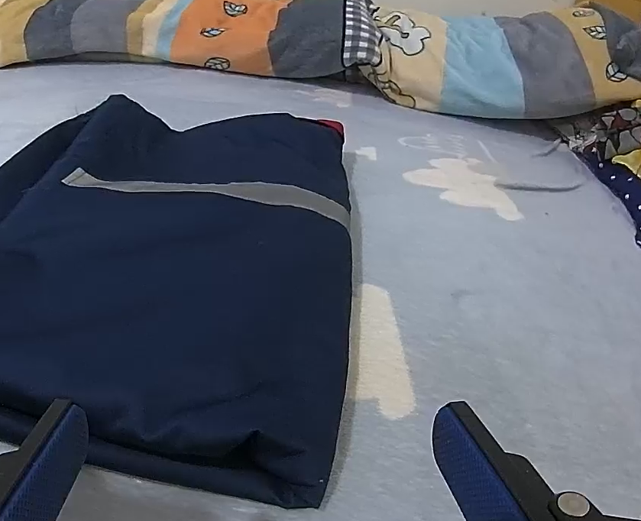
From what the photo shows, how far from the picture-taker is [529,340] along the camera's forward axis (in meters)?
0.296

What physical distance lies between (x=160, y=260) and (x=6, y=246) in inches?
3.95

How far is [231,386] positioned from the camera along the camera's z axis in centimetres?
19.8

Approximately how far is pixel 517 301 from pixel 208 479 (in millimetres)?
252

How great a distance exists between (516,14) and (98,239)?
130.2 cm

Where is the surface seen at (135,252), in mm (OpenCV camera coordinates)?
(-105, -5, 256)

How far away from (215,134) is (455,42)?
49.6 centimetres

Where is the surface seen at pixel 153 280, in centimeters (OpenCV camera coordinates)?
(-8.9, 1.1, 24.1)

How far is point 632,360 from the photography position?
0.295 meters

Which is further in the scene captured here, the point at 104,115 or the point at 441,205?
the point at 441,205

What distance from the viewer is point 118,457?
0.585 ft

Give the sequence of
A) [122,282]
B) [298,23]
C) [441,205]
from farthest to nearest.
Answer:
[298,23]
[441,205]
[122,282]

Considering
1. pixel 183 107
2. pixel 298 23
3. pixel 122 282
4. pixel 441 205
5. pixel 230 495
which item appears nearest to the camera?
pixel 230 495

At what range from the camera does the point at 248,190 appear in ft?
1.039

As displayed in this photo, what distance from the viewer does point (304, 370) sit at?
21.9cm

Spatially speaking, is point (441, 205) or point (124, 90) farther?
point (124, 90)

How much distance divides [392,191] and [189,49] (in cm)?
46.7

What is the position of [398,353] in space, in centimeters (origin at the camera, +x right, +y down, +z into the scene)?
(4.6, 5.4, 27.2)

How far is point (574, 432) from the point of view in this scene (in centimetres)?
23.7

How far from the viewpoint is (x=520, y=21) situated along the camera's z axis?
0.734m

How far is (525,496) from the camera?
0.241 feet

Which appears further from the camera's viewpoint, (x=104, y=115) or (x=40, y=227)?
(x=104, y=115)

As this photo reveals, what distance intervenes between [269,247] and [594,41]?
0.667 m
